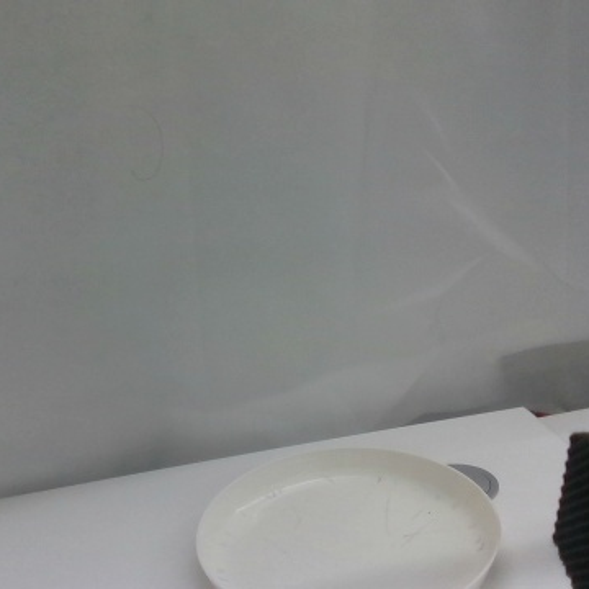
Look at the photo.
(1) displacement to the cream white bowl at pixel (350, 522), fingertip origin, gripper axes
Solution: 75 millimeters right, then 239 millimeters down, then 314 millimeters forward
